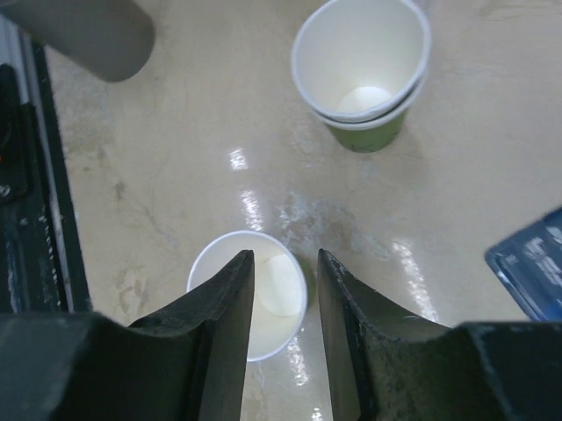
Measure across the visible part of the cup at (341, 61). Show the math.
Real size ≈ 8.7 cm
Endpoints: (291, 61), (427, 61)
Size in the image = 427 − 291 = 136 px
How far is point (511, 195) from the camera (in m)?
0.299
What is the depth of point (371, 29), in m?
0.251
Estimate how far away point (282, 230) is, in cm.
35.1
